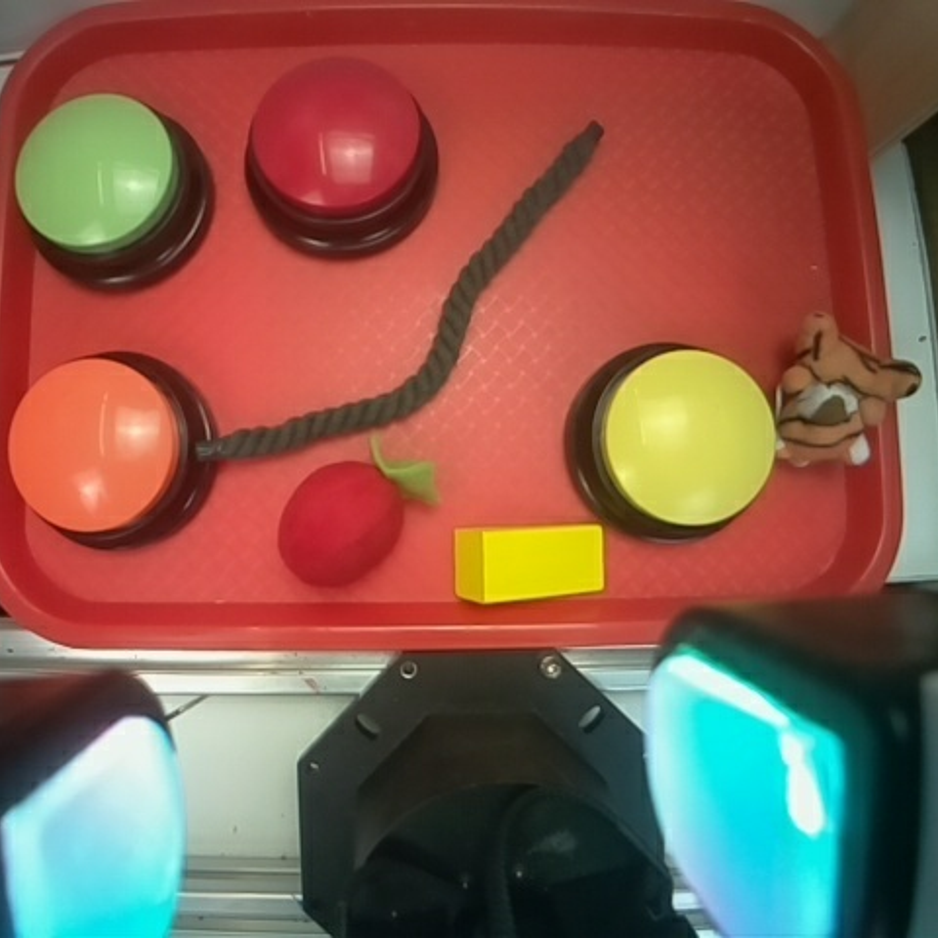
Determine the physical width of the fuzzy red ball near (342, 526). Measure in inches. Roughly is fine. 2 inches.
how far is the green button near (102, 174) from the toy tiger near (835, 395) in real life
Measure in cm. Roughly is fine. 32 centimeters.
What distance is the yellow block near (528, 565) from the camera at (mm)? 274 millimeters.
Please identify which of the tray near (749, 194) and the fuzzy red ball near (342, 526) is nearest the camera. The fuzzy red ball.
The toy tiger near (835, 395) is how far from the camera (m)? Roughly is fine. 0.26 meters.
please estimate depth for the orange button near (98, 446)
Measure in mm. 256 millimeters.
